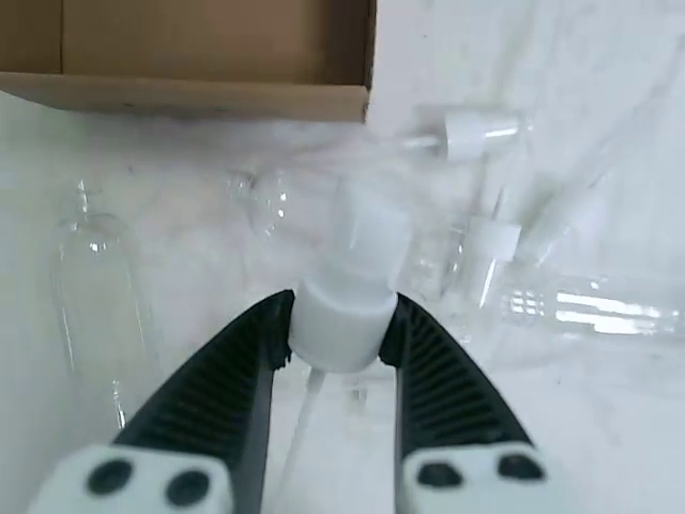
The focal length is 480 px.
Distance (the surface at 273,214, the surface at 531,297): 0.136 m.
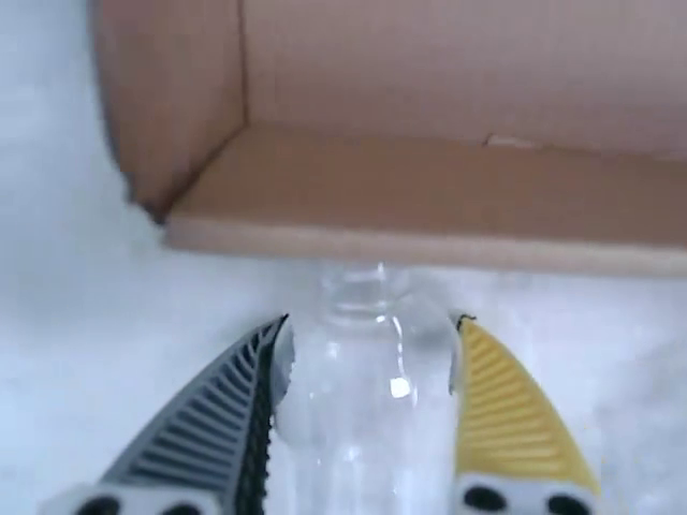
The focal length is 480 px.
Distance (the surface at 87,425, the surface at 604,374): 0.143 m.
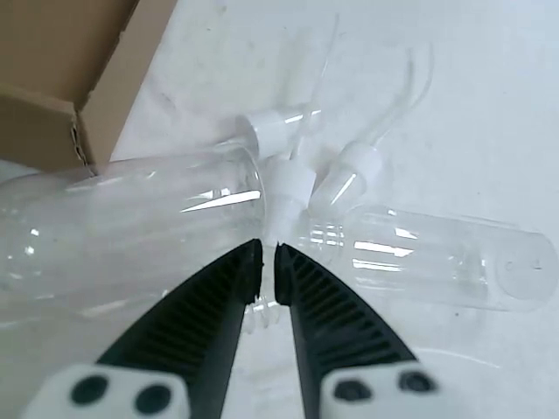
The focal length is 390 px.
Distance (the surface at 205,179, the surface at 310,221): 0.056 m.
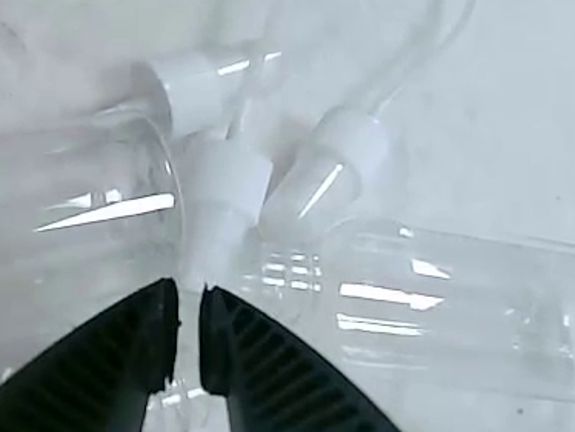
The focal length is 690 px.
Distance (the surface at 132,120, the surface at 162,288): 0.078 m.
